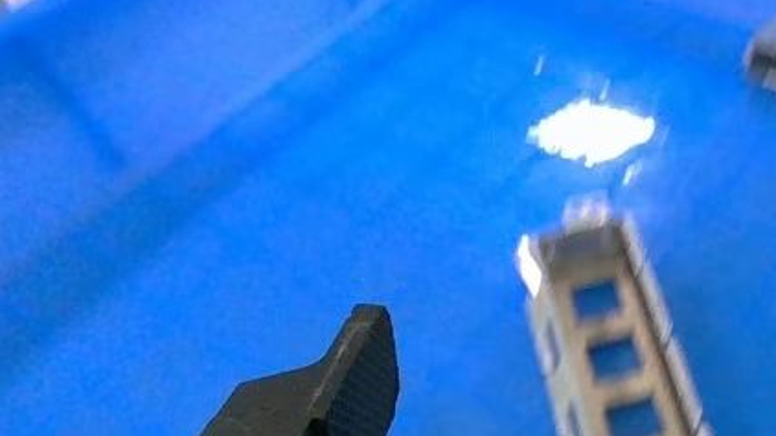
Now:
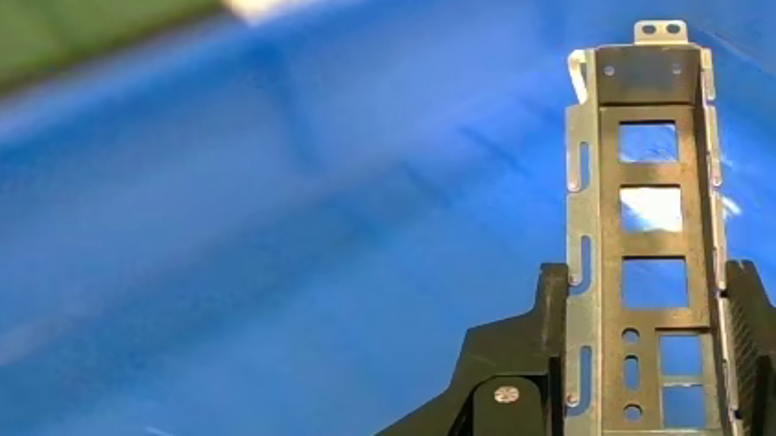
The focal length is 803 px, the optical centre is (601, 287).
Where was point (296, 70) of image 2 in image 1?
[74, 56]
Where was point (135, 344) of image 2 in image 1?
out of view
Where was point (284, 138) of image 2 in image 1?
[84, 129]
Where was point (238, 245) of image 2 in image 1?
[64, 246]
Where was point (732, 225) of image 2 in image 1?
hidden
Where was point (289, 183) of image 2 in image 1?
[105, 174]
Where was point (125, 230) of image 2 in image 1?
out of view
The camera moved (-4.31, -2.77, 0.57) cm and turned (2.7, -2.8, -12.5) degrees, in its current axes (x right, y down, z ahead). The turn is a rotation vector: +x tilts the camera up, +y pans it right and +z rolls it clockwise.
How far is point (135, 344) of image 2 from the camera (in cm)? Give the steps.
Match in image 1: out of view, so can't triangulate
Estimated depth ≈ 27.9 cm
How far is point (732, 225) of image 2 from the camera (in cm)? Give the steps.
Match in image 1: hidden, so can't triangulate
Estimated depth ≈ 32.6 cm
